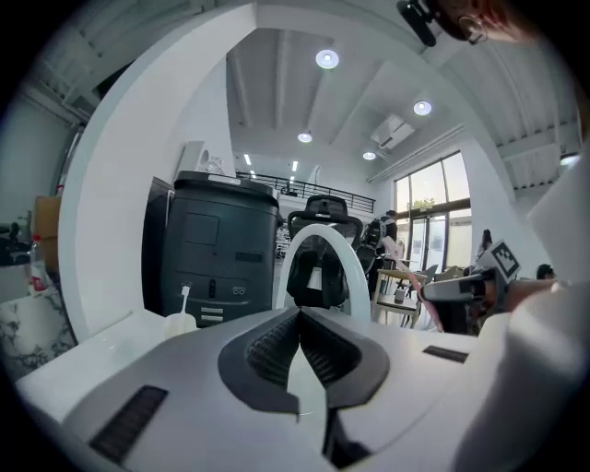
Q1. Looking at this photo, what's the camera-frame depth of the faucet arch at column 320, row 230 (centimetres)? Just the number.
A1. 15.7

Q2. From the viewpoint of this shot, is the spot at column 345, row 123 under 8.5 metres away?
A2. yes

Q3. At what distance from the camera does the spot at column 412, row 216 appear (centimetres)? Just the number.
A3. 447.0

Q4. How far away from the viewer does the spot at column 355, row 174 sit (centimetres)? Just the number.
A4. 575.1

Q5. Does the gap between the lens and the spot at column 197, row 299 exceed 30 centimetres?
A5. yes

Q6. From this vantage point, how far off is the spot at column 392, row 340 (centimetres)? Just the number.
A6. 5.1

